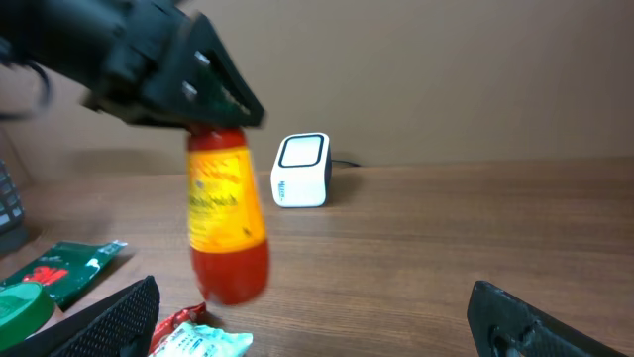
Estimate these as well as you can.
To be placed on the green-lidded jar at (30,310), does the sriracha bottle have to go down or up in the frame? Down
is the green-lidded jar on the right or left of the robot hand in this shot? Left
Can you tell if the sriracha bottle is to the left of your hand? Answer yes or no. Yes
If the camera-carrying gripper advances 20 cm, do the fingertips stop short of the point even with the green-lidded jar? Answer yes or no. No
